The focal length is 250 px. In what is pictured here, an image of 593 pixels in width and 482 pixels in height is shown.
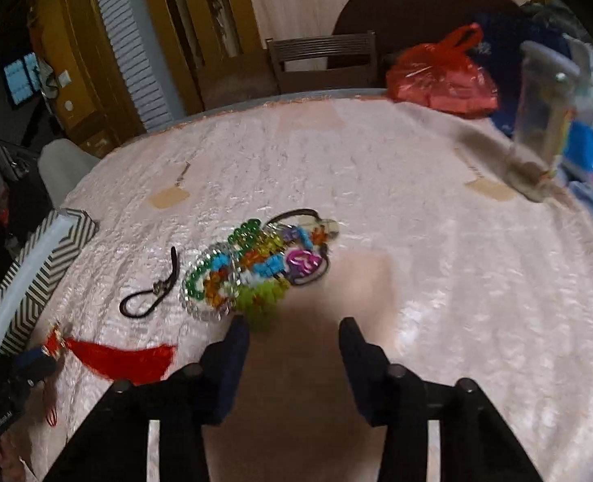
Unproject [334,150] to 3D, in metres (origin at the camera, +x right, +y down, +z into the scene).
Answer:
(0.048, -0.113, 0.294)

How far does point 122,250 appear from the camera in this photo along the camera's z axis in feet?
0.77

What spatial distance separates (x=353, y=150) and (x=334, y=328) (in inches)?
8.82

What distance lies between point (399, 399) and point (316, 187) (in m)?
0.21

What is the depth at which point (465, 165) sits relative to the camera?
242 mm

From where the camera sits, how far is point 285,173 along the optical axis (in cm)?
27.2

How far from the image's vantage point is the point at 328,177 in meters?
0.25

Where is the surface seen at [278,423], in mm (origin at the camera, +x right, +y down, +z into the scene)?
(-9, 98, 108)

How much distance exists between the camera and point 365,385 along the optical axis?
0.07 m

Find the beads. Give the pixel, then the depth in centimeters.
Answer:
[254, 265], 16.7 centimeters

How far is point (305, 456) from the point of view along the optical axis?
0.09 m

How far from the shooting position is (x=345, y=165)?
265 mm

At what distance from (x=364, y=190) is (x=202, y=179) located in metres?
0.20

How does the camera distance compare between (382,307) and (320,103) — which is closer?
(382,307)

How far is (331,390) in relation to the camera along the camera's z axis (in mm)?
117

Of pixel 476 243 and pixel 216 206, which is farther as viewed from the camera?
pixel 216 206

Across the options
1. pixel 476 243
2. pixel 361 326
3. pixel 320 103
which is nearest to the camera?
pixel 361 326

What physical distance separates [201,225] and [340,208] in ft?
0.44
